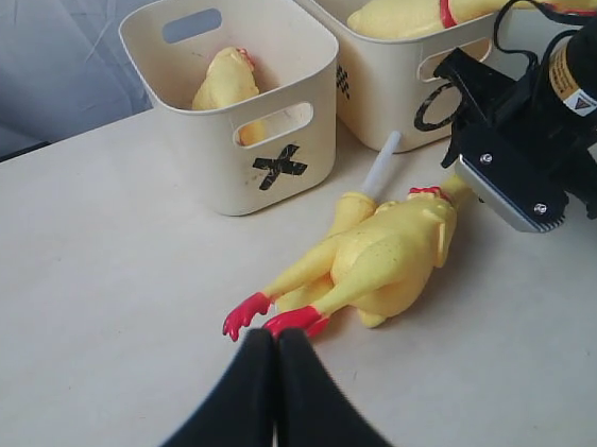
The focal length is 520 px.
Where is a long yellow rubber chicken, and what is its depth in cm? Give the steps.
Location: (377, 255)
Opposite edges: (324, 238), (400, 312)
Size in pixels = √((400 − 324)² + (312 − 238)²) = 106 px
Real size ≈ 8.6 cm
Distance = focal length × real size / size in pixels = 520 × 8.6 / 106 = 42.2 cm
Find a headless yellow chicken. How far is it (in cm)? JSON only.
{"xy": [228, 84], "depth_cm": 57.8}
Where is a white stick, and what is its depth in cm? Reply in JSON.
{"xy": [373, 186], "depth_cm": 52.3}
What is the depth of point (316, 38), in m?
0.53
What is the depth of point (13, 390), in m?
0.45
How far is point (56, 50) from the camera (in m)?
0.78
